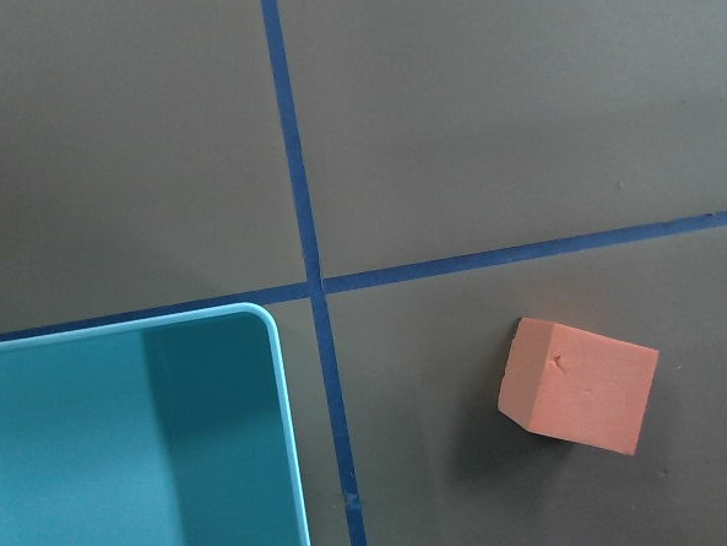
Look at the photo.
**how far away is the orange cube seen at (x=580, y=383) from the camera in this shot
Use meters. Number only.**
0.312

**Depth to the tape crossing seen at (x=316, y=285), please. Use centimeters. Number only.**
35.8

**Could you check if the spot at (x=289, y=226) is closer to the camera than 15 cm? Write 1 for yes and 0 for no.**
0

